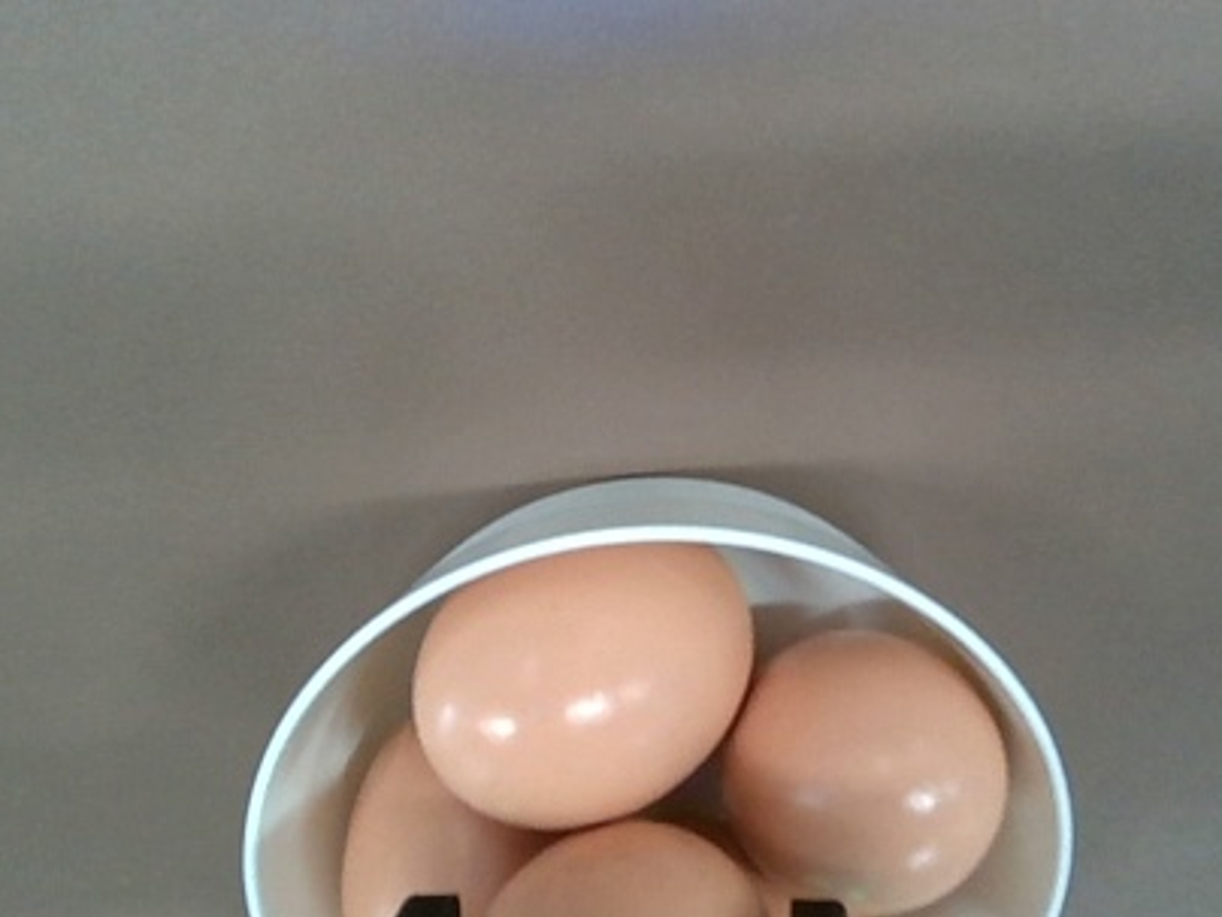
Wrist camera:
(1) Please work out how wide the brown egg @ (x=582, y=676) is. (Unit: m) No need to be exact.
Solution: 0.05 m
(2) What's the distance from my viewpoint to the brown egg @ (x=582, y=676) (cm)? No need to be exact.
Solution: 15 cm
